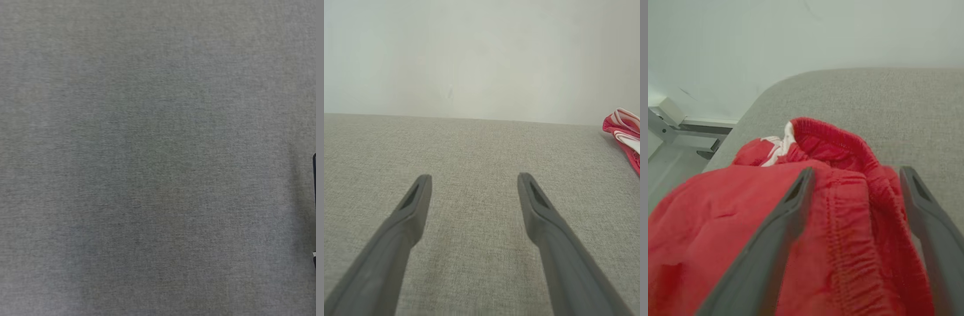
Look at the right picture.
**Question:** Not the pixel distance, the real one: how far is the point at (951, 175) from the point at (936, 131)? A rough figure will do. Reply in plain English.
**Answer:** My estimate is 6 cm.

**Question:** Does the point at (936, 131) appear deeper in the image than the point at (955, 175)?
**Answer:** yes

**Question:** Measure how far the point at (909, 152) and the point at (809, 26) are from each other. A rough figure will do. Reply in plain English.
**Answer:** Approximately 32 cm.

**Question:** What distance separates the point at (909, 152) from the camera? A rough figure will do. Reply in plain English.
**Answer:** Depth: 18 cm.

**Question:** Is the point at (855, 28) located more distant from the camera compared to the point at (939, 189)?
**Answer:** yes

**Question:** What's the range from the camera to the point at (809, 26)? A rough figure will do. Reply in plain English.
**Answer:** It's about 39 cm away.

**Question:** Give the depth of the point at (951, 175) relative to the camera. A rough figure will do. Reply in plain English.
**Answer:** Approximately 15 cm.

